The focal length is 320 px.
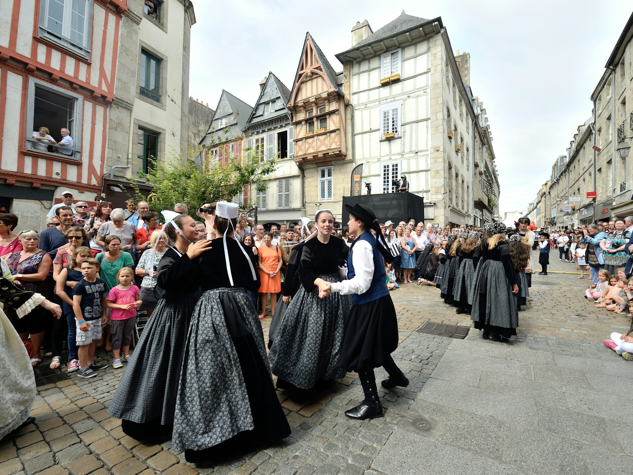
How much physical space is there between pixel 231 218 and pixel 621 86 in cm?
2902

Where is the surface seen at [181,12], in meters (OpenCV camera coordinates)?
(-6.26, -10.42, 14.91)

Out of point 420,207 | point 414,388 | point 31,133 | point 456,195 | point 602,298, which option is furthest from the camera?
point 456,195

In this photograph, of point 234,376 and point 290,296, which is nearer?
point 234,376

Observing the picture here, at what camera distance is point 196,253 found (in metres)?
2.42

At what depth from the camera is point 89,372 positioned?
4.05 m

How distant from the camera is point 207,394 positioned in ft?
7.59

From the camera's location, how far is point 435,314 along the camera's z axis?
6.65 metres

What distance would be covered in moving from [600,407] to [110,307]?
5.71m

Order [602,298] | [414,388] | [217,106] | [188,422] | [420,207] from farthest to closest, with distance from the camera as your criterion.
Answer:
[217,106] → [420,207] → [602,298] → [414,388] → [188,422]

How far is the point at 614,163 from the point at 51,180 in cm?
3117

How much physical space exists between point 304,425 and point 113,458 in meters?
1.49

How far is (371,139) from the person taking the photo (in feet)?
67.0

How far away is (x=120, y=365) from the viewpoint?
430cm

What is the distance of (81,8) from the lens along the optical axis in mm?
11082

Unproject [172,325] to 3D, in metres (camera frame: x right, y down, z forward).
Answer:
(-1.19, 0.73, 2.67)

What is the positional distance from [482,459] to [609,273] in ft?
29.8

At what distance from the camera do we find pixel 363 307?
2935mm

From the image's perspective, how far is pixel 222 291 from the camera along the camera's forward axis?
2572mm

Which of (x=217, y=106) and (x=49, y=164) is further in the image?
(x=217, y=106)

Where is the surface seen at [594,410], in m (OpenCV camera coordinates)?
(2.59, 1.61, 2.87)

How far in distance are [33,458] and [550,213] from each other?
252 feet
